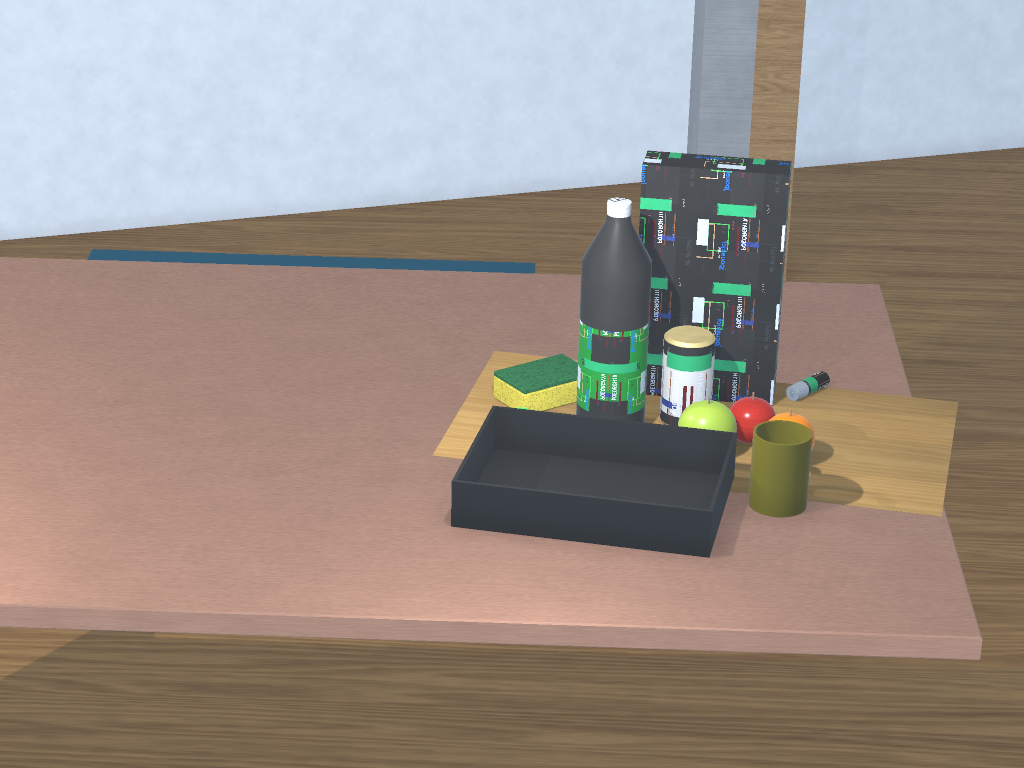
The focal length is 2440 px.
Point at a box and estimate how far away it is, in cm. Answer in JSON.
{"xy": [717, 262], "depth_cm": 314.6}
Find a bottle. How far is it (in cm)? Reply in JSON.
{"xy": [614, 320], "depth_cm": 302.8}
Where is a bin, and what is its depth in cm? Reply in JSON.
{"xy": [595, 481], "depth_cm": 299.3}
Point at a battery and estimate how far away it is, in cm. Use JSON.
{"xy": [807, 386], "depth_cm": 323.4}
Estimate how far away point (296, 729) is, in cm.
396.1
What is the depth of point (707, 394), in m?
3.128
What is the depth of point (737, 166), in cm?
311.1
